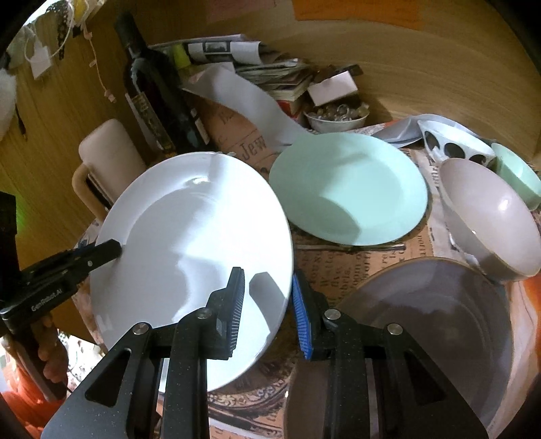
Input: What's the z-distance of point x=159, y=206 from the camera in centimeters? Write numbers in words.
Output: Eighteen centimetres
Input: Is point x=382, y=140 more than 10 centimetres from where the picture was taken?
Output: Yes
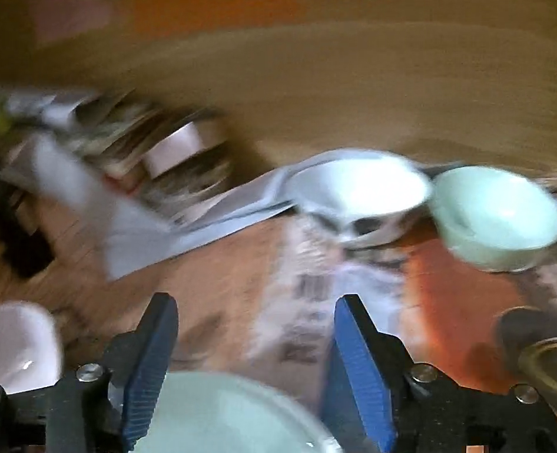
Input: What's the z-distance of point x=186, y=133 from the camera in centimeters? Write numbers in words.
Output: Thirty-eight centimetres
Input: Is point x=206, y=279 more than 70 centimetres from where the picture was taken?
Output: No
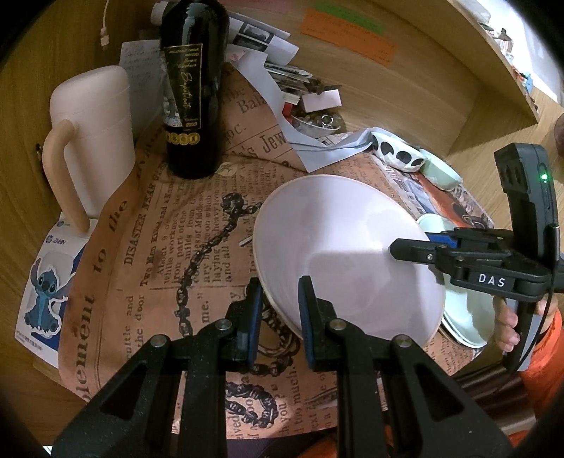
Input: What's the z-distance of point x=213, y=196 from the camera in centimeters? Write numbers in words.
Output: Twenty-two centimetres
Input: Is point x=398, y=64 more than 24 centimetres from where the picture was taken?
Output: Yes
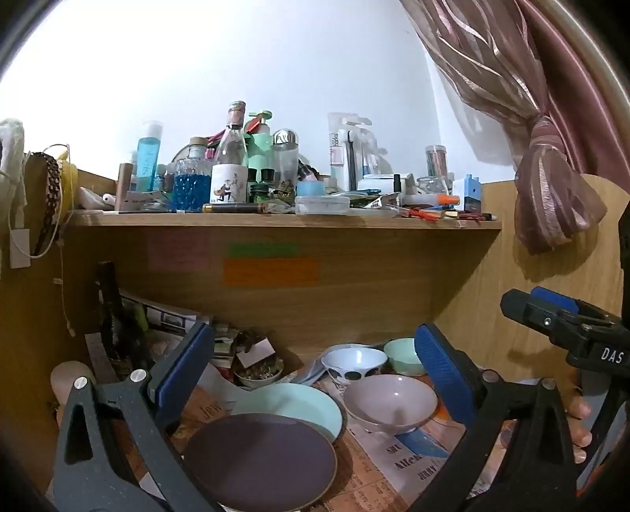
Input: What's the z-distance of point x=286, y=190 from the camera in centimeters? Write numbers in words.
Output: Thirty-four centimetres
Input: Is point x=506, y=284 more than 60 centimetres from where the picture was taken?
Output: No
